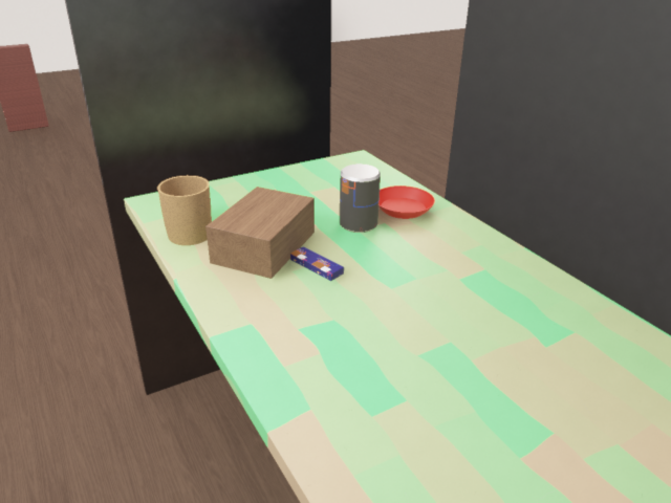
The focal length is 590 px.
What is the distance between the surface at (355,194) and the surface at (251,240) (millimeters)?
223
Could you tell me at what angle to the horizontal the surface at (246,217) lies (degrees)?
0
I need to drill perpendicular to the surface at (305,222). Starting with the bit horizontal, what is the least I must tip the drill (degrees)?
0
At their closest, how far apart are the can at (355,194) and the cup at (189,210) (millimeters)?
234
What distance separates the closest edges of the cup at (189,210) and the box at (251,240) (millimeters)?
44
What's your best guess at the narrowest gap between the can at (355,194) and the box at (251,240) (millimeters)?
53
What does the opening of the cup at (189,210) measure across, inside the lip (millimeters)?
81
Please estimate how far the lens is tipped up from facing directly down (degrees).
59
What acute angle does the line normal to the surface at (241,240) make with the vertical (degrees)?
89
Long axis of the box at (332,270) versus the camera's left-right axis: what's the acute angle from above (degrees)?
43
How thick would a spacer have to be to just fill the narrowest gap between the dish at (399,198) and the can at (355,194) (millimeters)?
16
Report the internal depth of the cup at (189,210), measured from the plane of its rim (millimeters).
97
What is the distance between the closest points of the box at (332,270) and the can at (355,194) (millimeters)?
111
